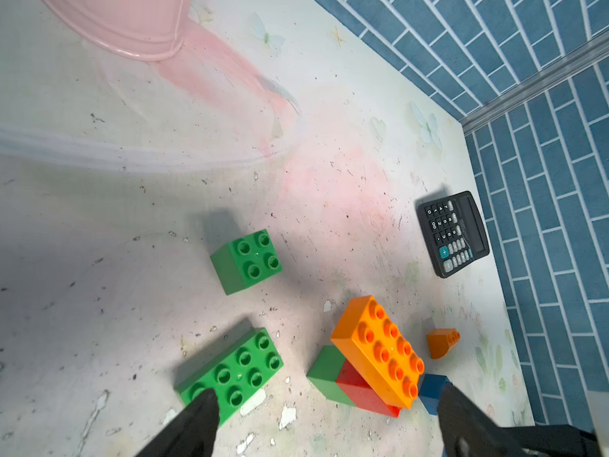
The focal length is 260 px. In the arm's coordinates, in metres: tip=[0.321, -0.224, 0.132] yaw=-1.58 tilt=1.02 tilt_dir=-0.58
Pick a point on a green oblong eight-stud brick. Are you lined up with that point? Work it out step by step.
Green oblong eight-stud brick: at (230, 369)
Spot straight below the gripper: (228, 369)
Offset right in the picture ~ 0.002 m
Offset up in the picture ~ -0.001 m
Picture right, in the arm's axes = (cos(yaw), sin(yaw)) = (cos(-1.58), sin(-1.58)) = (-0.009, -1.000)
Picture up, in the arm's axes = (-sin(yaw), cos(yaw)) = (1.000, -0.009)
Move = offset right * picture right + offset up * picture up = 0.002 * (-0.009, -1.000) + (-0.001) * (1.000, -0.009) = (-0.001, -0.002) m
New position = tip + move = (0.321, -0.224) + (-0.001, -0.002) = (0.320, -0.226) m
Length of the move = sqrt((-0.001)**2 + (-0.002)**2) = 0.002 m
Lined up (within 0.02 m)? 0.002 < 0.02, so yes
